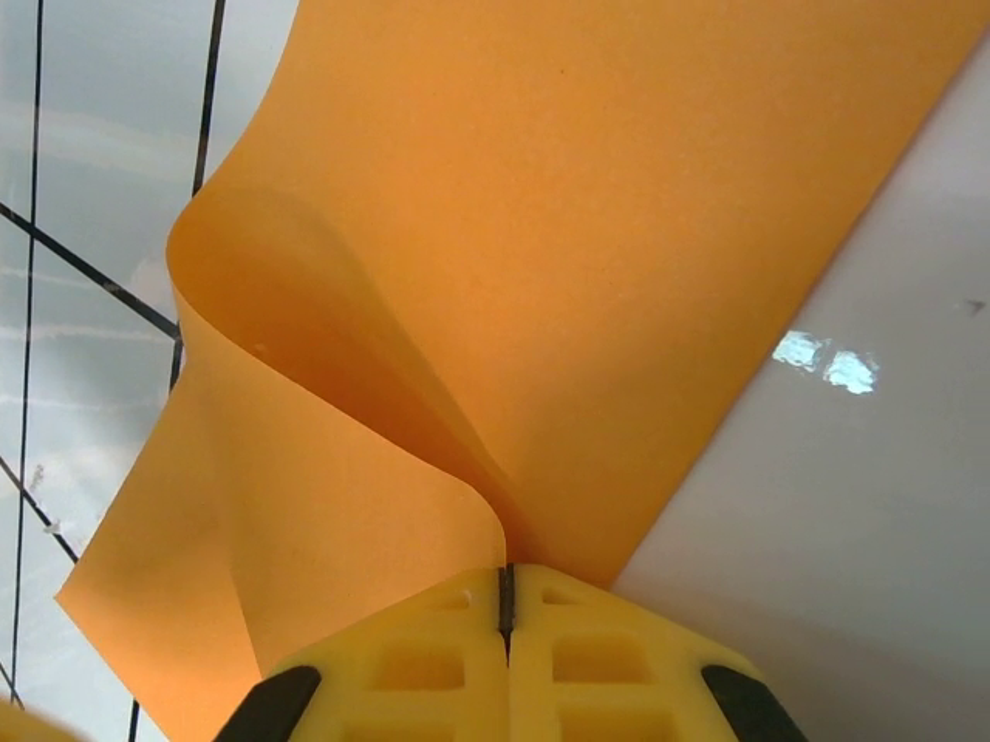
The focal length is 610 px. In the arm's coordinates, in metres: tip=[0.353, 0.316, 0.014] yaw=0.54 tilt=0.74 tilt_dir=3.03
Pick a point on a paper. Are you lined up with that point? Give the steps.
Paper: at (503, 243)
Where the gripper would land if lowered vertically: (517, 597)
Offset right in the image ≈ 0.000 m
Offset up in the image ≈ 0.054 m
Image right, in the arm's axes = (cos(yaw), sin(yaw)) = (cos(0.54), sin(0.54)) = (0.858, 0.514)
Image up, in the arm's axes = (-sin(yaw), cos(yaw)) = (-0.514, 0.858)
Move = offset right × image right + offset up × image up = 0.000 × (0.858, 0.514) + 0.054 × (-0.514, 0.858) = (-0.028, 0.046) m
Goal = tip + move = (0.353, 0.316) + (-0.028, 0.046) = (0.325, 0.362) m
Distance to move = √((-0.028)² + 0.046²) = 0.054 m
Lined up (within 0.02 m)? 0.054 ≥ 0.02, so no
